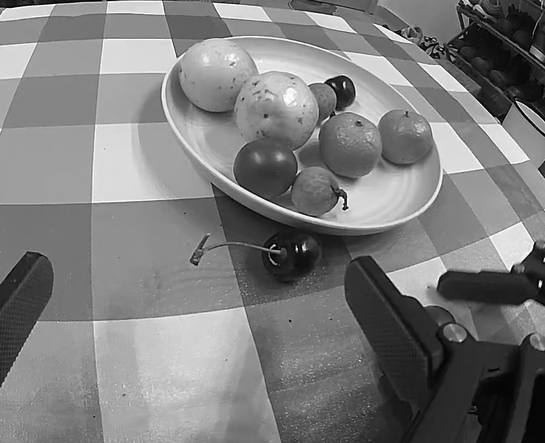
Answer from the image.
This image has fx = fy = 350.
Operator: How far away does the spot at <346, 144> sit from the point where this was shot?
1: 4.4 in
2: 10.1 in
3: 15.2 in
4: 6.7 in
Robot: 2
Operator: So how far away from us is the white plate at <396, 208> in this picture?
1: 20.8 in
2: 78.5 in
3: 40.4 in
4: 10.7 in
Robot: 4
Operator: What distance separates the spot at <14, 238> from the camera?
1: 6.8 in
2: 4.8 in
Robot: 1
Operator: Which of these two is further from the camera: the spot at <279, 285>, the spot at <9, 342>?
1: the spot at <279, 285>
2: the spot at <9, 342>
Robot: 1
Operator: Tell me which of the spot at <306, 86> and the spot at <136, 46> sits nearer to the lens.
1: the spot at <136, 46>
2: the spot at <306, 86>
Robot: 2
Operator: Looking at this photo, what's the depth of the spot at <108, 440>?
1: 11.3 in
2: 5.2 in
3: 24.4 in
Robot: 2
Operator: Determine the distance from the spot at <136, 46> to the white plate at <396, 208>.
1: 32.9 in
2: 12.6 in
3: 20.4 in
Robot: 2
